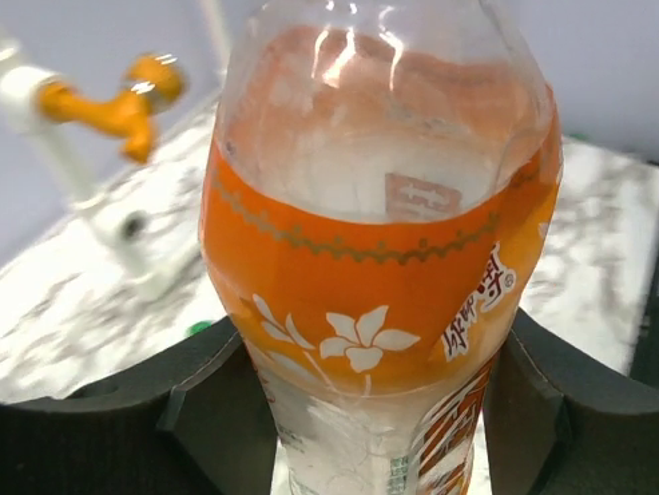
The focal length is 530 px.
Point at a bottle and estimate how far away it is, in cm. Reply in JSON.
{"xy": [384, 166], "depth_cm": 6.9}
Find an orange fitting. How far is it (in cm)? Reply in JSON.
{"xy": [153, 86], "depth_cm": 37.1}
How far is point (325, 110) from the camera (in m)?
0.069
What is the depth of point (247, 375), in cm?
10.1
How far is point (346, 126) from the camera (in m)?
0.069
